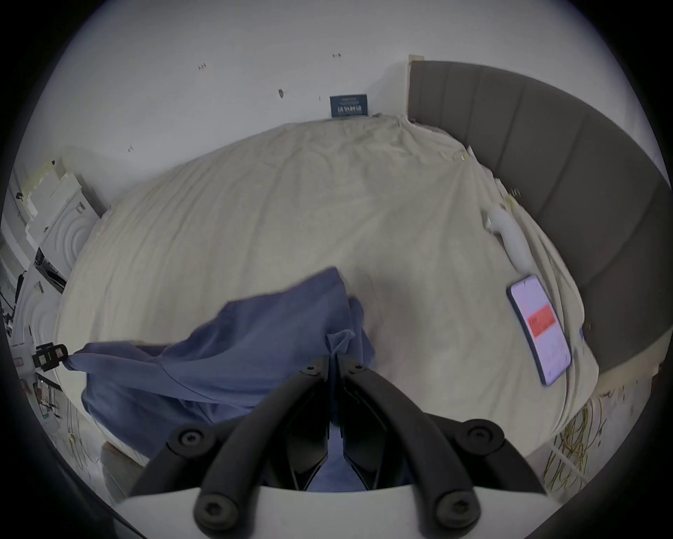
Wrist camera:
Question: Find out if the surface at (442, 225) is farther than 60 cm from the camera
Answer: no

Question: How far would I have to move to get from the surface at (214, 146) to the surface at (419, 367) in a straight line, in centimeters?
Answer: 121.8 cm

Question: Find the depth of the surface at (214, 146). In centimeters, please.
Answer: 79.4 cm

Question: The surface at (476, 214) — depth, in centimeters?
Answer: 30.4 cm

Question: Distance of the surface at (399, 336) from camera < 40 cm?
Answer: yes

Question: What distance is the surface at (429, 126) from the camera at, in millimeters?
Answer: 531 mm

